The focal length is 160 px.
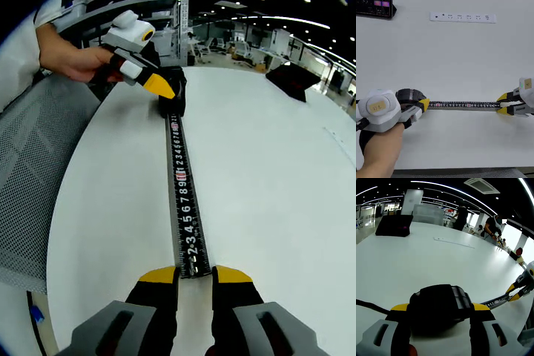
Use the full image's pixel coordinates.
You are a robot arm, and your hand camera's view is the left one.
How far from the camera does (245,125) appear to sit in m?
0.242

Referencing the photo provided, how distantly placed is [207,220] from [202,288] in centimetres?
6.7

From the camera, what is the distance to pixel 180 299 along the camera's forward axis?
105 millimetres

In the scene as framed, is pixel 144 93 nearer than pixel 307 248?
No

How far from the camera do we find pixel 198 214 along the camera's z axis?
14.7 cm

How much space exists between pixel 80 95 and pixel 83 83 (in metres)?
0.049

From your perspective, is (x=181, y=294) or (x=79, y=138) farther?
(x=79, y=138)

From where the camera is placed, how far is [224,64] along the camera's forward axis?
3022 mm

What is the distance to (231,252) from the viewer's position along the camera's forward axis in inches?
5.08

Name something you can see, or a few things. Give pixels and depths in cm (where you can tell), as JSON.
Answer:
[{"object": "mesh chair", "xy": [12, 186]}, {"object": "blade", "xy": [182, 193], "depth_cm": 16.0}, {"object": "case", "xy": [174, 106], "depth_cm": 24.7}]

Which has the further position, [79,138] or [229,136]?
[79,138]

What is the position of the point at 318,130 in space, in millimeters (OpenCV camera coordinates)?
(323, -123, 246)

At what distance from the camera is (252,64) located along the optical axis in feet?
10.231

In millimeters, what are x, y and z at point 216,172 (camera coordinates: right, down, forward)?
(46, -7, 185)

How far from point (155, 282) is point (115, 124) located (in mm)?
272

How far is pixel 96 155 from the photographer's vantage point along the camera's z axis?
0.222 metres

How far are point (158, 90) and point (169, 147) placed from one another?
0.273 feet

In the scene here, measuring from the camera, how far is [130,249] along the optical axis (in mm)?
137
